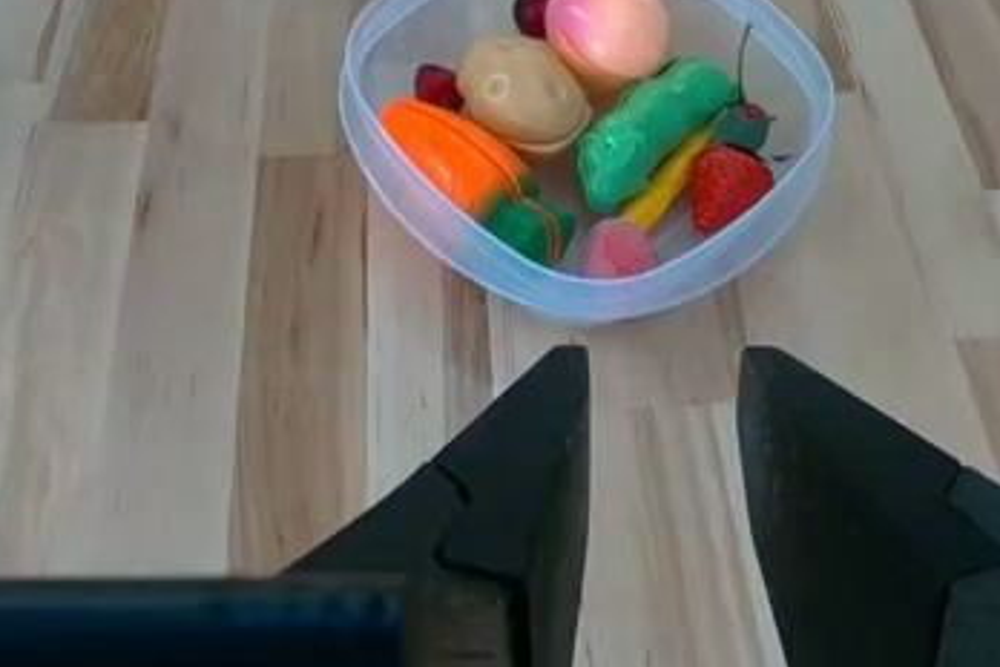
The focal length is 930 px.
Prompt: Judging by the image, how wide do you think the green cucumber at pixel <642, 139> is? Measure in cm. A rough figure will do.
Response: 3 cm

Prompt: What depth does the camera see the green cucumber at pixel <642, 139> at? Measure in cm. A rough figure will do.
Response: 35 cm

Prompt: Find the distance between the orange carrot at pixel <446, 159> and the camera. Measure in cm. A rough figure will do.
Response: 34 cm

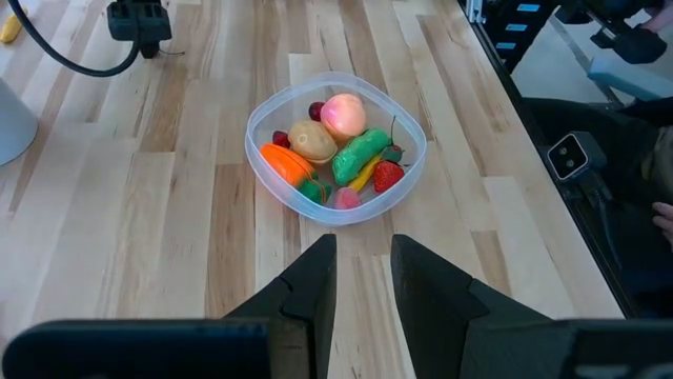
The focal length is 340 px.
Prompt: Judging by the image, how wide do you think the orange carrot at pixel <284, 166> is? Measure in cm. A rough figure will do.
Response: 3 cm

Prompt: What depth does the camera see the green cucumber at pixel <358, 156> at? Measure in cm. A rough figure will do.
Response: 35 cm

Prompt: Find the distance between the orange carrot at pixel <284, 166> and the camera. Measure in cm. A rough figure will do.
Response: 34 cm

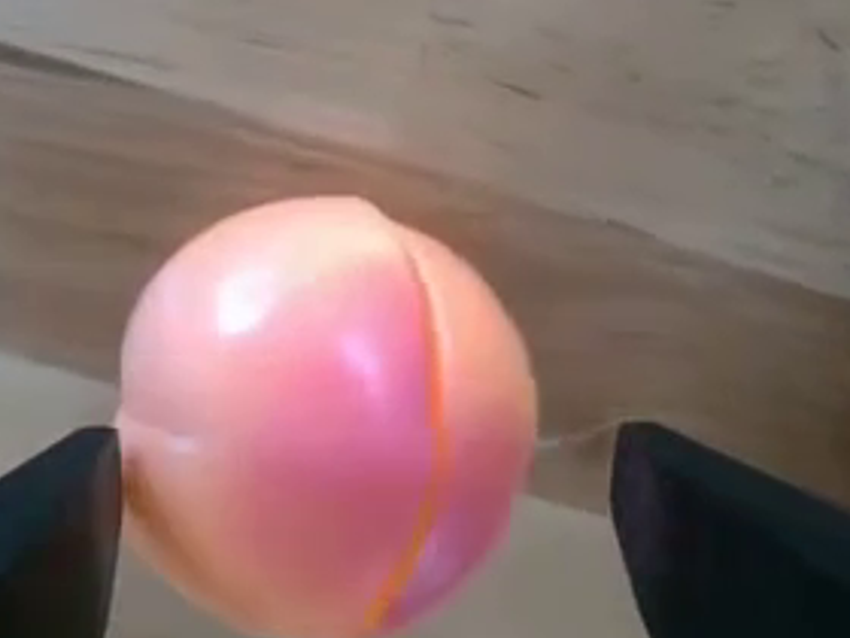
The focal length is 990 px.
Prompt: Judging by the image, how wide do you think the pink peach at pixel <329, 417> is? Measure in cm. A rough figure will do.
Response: 5 cm

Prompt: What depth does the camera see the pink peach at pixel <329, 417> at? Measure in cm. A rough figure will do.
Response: 10 cm

